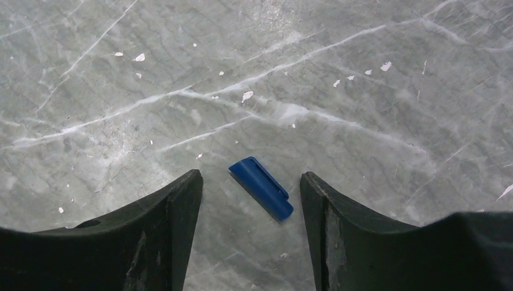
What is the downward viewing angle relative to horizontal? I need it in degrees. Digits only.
88
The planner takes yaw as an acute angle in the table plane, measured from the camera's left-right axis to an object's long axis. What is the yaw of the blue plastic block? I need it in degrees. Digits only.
46
